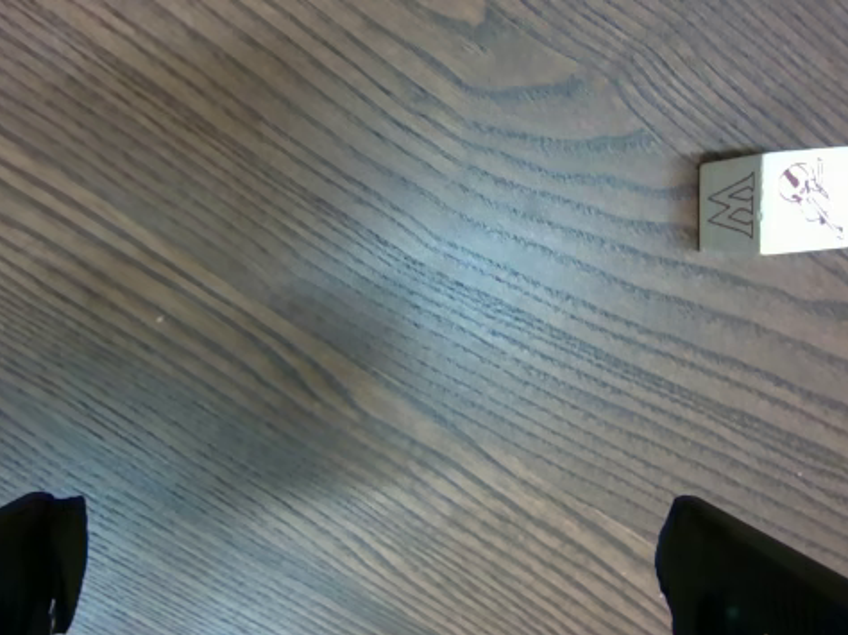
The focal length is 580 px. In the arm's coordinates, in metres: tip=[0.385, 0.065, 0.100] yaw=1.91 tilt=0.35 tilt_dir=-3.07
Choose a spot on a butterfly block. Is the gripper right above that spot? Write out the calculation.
Butterfly block: at (779, 194)
Where the gripper would land: (317, 382)
Gap right in the picture ≈ 0.139 m
Gap up in the picture ≈ 0.063 m
Picture right, in the arm's axes = (cos(yaw), sin(yaw)) = (cos(1.91), sin(1.91)) = (-0.333, 0.943)
Picture up, in the arm's axes = (-sin(yaw), cos(yaw)) = (-0.943, -0.333)
Move = gap right · picture right + gap up · picture up = 0.139 · (-0.333, 0.943) + 0.063 · (-0.943, -0.333) = (-0.106, 0.110) m
New position = tip + move = (0.385, 0.065) + (-0.106, 0.110) = (0.279, 0.175) m
Length of the move = √((-0.106)² + 0.110²) = 0.153 m
Lined up (within 0.02 m)? 0.153 ≥ 0.02, so no
